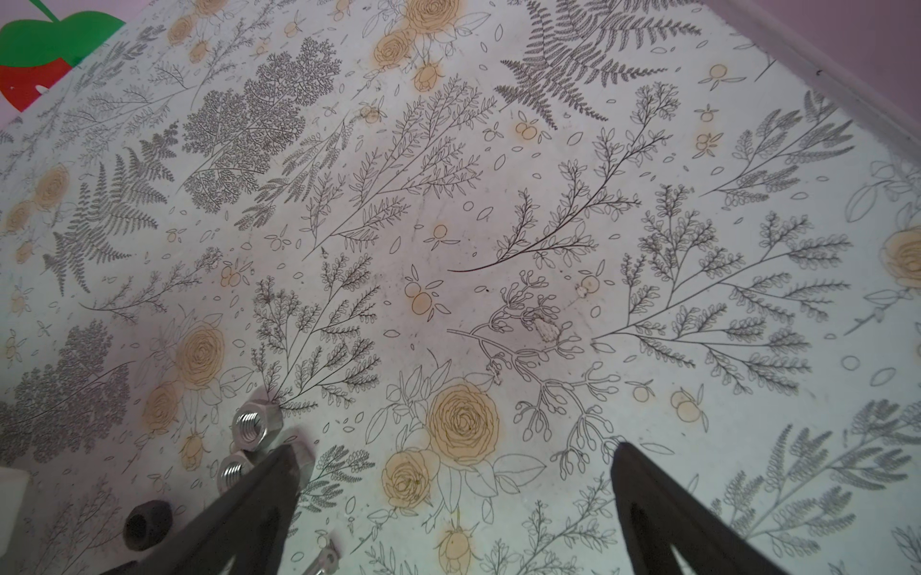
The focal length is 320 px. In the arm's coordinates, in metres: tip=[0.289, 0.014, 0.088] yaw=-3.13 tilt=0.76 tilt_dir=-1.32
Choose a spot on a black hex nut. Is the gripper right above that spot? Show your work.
Black hex nut: at (148, 522)
Where the gripper would land: (490, 427)
Offset right in the picture ≈ -0.203 m
Offset up in the picture ≈ -0.056 m
Picture right, in the arm's axes = (cos(yaw), sin(yaw)) = (cos(-3.13), sin(-3.13)) = (-1.000, -0.012)
Picture up, in the arm's axes = (-sin(yaw), cos(yaw)) = (0.012, -1.000)
Move = offset right × picture right + offset up × picture up = -0.203 × (-1.000, -0.012) + (-0.056) × (0.012, -1.000) = (0.202, 0.058) m
Target = tip + move = (0.289, 0.014) + (0.202, 0.058) = (0.491, 0.072) m
Distance to move = √(0.202² + 0.058²) = 0.210 m
Lined up (within 0.02 m)? 0.210 ≥ 0.02, so no
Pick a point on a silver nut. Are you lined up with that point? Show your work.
Silver nut: at (257, 420)
Where the gripper would land: (490, 427)
Offset right in the picture ≈ -0.140 m
Offset up in the picture ≈ 0.000 m
Picture right, in the arm's axes = (cos(yaw), sin(yaw)) = (cos(-3.13), sin(-3.13)) = (-1.000, -0.012)
Picture up, in the arm's axes = (-sin(yaw), cos(yaw)) = (0.012, -1.000)
Move = offset right × picture right + offset up × picture up = -0.140 × (-1.000, -0.012) + 0.000 × (0.012, -1.000) = (0.140, 0.002) m
Target = tip + move = (0.289, 0.014) + (0.140, 0.002) = (0.429, 0.016) m
Distance to move = √(0.140² + 0.002²) = 0.140 m
Lined up (within 0.02 m)? 0.140 ≥ 0.02, so no
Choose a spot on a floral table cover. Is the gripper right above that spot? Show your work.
Floral table cover: at (519, 234)
Where the gripper would land: (490, 427)
Offset right in the picture ≈ 0.019 m
Offset up in the picture ≈ 0.099 m
Picture right, in the arm's axes = (cos(yaw), sin(yaw)) = (cos(-3.13), sin(-3.13)) = (-1.000, -0.012)
Picture up, in the arm's axes = (-sin(yaw), cos(yaw)) = (0.012, -1.000)
Move = offset right × picture right + offset up × picture up = 0.019 × (-1.000, -0.012) + 0.099 × (0.012, -1.000) = (-0.018, -0.099) m
Target = tip + move = (0.289, 0.014) + (-0.018, -0.099) = (0.271, -0.085) m
Distance to move = √((-0.018)² + (-0.099)²) = 0.101 m
Lined up (within 0.02 m)? 0.101 ≥ 0.02, so no
